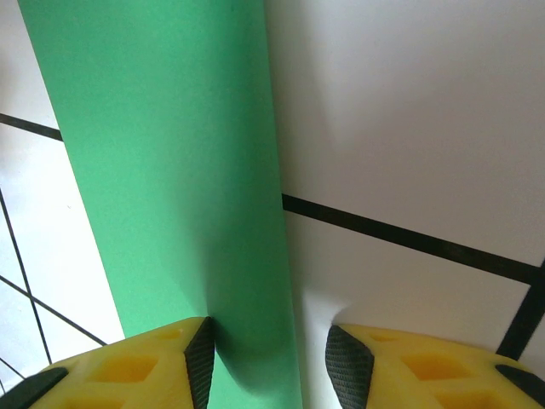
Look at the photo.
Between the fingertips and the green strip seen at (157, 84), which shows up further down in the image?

the fingertips

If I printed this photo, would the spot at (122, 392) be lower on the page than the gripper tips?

yes

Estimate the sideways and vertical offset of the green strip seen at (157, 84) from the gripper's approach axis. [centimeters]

left: 2.7 cm, then up: 6.4 cm

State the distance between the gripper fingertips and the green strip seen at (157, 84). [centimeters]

7.0 cm

